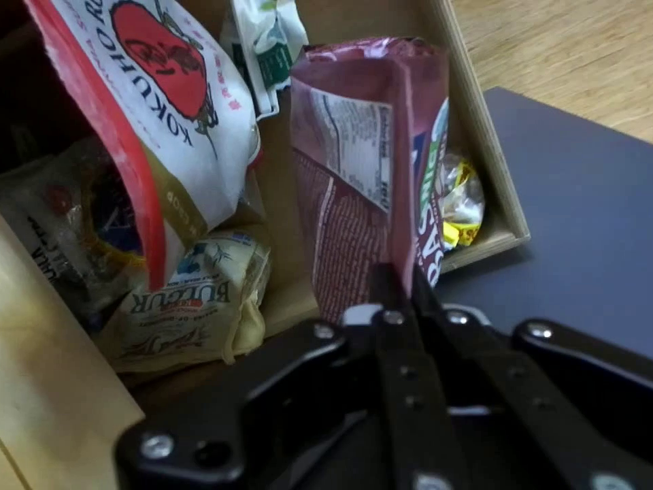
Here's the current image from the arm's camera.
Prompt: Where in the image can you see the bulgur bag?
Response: 190,300

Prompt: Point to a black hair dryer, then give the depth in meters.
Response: There isn't a black hair dryer in this view.

